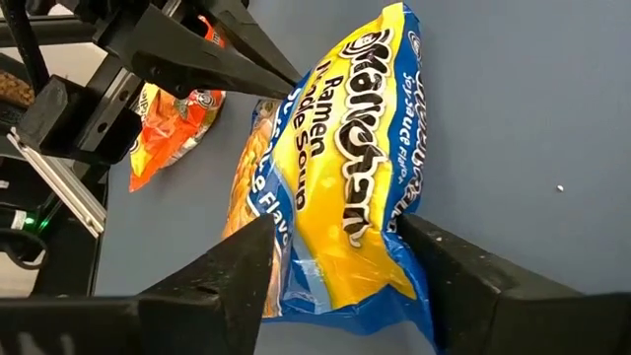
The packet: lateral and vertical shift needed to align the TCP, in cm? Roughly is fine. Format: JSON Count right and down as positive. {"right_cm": 0, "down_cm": -2}
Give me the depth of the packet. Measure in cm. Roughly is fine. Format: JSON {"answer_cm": 10}
